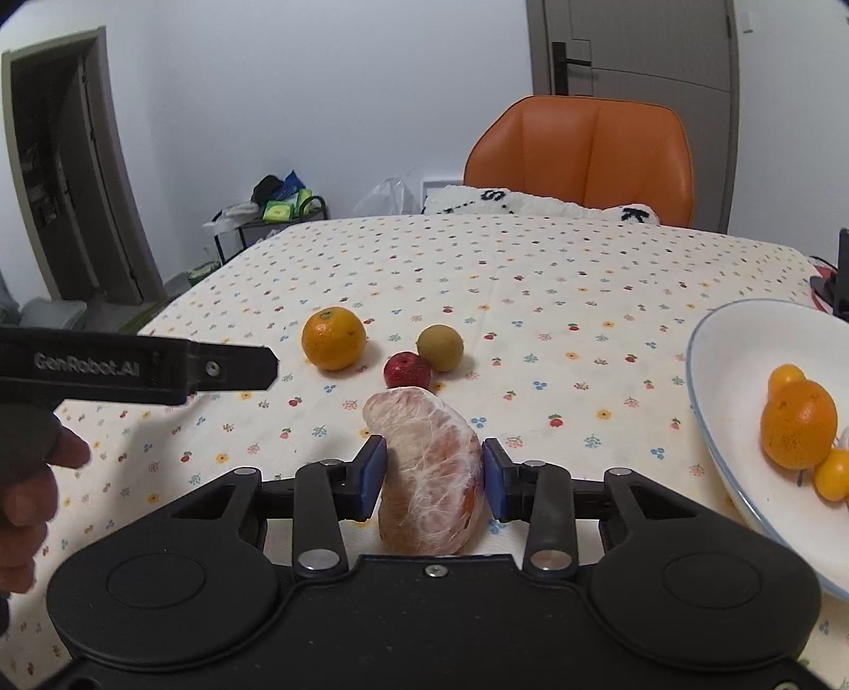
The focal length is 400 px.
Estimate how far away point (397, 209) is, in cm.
151.6
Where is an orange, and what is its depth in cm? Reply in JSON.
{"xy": [333, 338], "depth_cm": 21.8}
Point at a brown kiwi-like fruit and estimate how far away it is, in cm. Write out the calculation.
Location: (440, 347)
Edges: (425, 328), (458, 366)
Size in the image = sqrt((458 - 425)**2 + (366 - 328)**2) = 50 px
Physical size ~ 2.7 cm
Depth = focal length * physical size / size in the image = 400 * 2.7 / 50 = 21.6 cm
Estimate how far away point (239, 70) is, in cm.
144.1
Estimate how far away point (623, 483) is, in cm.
8.1
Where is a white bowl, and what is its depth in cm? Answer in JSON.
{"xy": [732, 371], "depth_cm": 16.9}
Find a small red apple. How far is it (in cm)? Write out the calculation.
Location: (407, 371)
Edges: (383, 369), (432, 371)
Size in the image = sqrt((432 - 383)**2 + (371 - 369)**2) = 49 px
Physical size ~ 2.5 cm
Depth = focal length * physical size / size in the image = 400 * 2.5 / 49 = 20.4 cm
